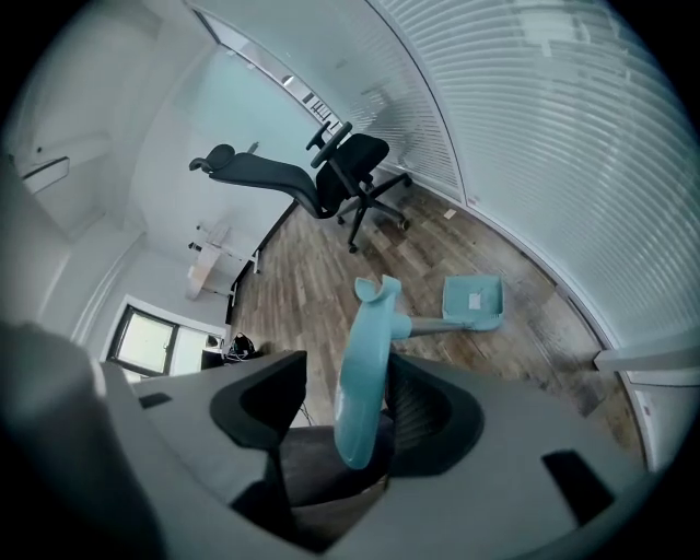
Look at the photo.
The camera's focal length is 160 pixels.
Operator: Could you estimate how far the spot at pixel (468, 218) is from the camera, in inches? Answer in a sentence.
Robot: Along the camera's viewing axis, the spot at pixel (468, 218) is 28.9 in out.
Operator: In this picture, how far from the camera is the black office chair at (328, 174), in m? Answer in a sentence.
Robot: Relative to the camera, the black office chair at (328, 174) sits at a depth of 0.936 m.
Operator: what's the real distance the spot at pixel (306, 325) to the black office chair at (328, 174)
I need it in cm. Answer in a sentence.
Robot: The actual distance between the spot at pixel (306, 325) and the black office chair at (328, 174) is close to 106.9 cm.
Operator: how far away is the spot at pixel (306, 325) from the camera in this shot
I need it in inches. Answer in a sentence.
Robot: The spot at pixel (306, 325) appears at a camera distance of 48.0 in.
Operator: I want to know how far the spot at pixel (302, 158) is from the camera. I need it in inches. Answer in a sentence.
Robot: The distance from the camera to the spot at pixel (302, 158) is 78.3 in.
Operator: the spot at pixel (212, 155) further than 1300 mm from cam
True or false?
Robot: False.
